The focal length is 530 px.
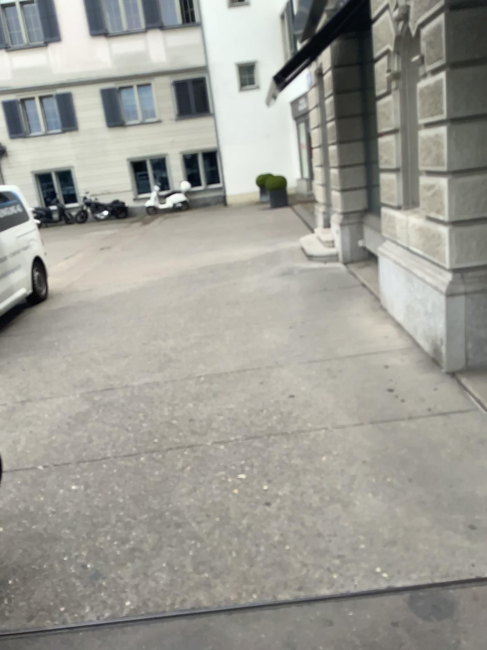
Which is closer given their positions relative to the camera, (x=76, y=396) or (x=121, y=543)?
(x=121, y=543)

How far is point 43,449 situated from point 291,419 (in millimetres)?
1701

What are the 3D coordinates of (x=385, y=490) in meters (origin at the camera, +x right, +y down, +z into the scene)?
(0.71, 0.86, 2.65)

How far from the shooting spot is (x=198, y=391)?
420 centimetres

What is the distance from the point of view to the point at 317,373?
421 centimetres

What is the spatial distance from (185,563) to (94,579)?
41 cm

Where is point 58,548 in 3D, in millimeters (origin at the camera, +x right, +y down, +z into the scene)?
(-900, 1127, 2594)

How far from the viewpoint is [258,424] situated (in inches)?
139

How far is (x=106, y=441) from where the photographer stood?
3588 mm

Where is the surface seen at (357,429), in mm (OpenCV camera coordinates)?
(711, 685, 3270)

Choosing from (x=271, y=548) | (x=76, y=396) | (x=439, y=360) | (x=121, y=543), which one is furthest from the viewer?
(x=76, y=396)

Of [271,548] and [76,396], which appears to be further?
[76,396]

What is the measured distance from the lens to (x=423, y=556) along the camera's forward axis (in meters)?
2.19

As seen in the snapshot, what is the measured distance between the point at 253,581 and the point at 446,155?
275 cm

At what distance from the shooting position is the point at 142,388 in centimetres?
442

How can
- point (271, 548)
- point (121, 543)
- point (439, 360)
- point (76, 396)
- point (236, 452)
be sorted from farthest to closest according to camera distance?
1. point (76, 396)
2. point (439, 360)
3. point (236, 452)
4. point (121, 543)
5. point (271, 548)

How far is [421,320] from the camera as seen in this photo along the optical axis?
425 centimetres

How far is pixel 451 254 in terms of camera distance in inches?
138

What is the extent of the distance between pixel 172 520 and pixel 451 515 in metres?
1.33

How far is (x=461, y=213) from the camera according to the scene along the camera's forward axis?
3432 mm

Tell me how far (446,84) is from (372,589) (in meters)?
2.91

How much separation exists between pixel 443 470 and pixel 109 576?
171 cm
